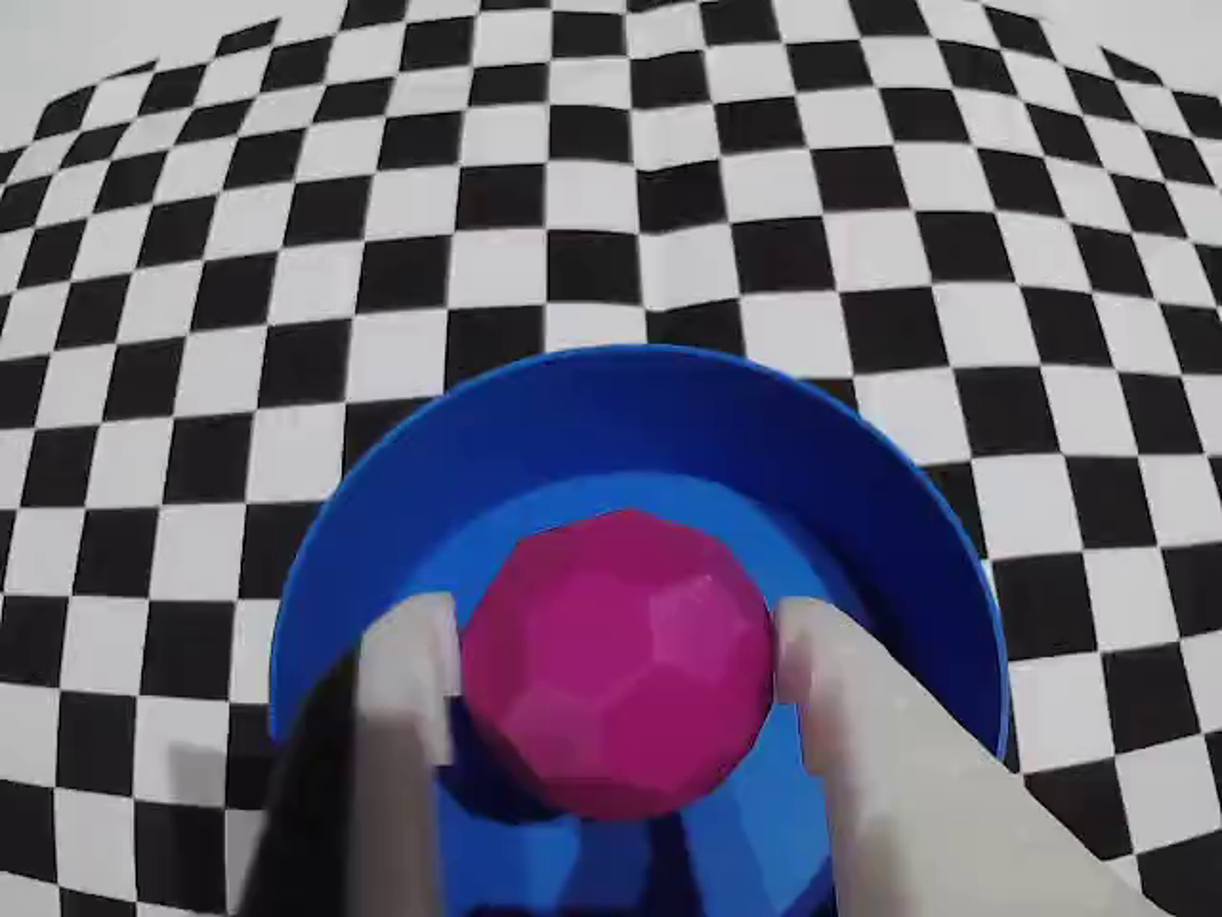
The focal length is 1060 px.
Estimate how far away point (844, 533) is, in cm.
17.6
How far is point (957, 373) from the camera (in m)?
0.203
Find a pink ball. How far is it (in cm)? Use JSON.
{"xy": [617, 644], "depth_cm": 11.4}
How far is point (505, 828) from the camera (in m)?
0.160
